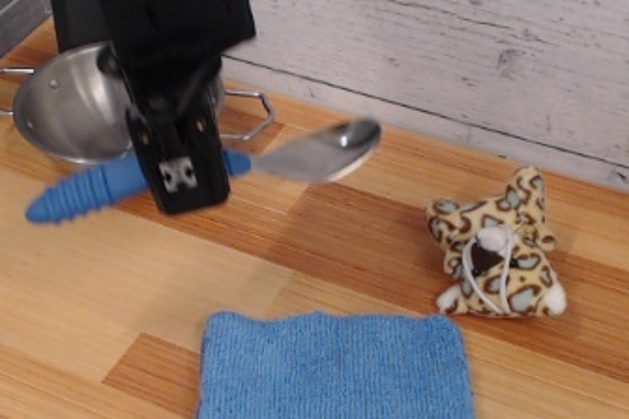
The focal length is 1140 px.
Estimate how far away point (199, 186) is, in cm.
41.0
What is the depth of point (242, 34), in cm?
37.7
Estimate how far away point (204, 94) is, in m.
0.38
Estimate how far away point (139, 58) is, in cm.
37.6
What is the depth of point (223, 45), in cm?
37.4
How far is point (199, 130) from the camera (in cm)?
38.3
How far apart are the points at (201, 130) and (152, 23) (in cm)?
3.9
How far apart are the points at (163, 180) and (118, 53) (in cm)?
5.1
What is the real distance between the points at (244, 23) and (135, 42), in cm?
3.6
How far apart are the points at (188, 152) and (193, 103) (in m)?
0.02
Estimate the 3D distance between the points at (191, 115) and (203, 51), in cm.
2.1
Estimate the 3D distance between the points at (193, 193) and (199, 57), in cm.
5.8
